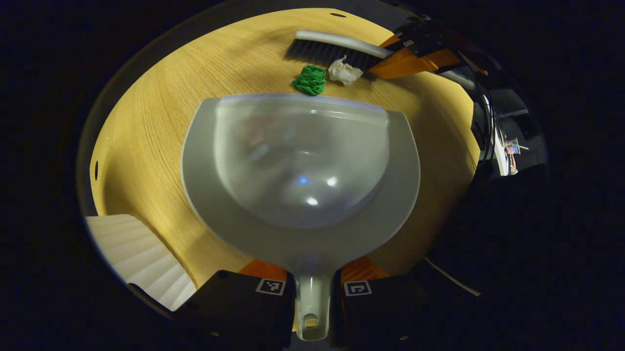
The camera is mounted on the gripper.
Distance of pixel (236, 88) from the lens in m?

0.150 meters

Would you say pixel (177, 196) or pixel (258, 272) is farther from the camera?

pixel (177, 196)

